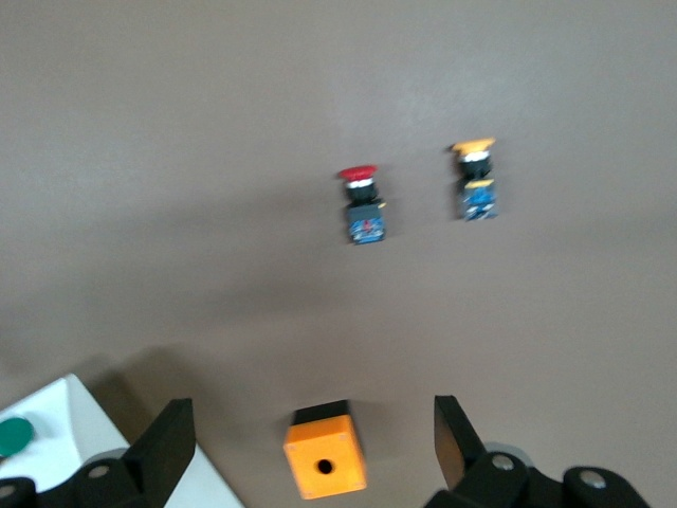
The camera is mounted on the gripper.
The camera's distance to pixel (290, 330) comes out to 0.49 m.
The distance of pixel (249, 68) from pixel (290, 330) is about 0.29 m.
The estimated depth of pixel (239, 487) from the camera is 0.55 m.
From the look of it, pixel (564, 221) is 0.43 m from the camera.
The range from the camera to pixel (249, 68) is 0.41 m.
From the viewpoint of this photo, pixel (379, 22) is 0.40 m away.
Pixel (465, 189) appears at a camera distance of 0.40 m.
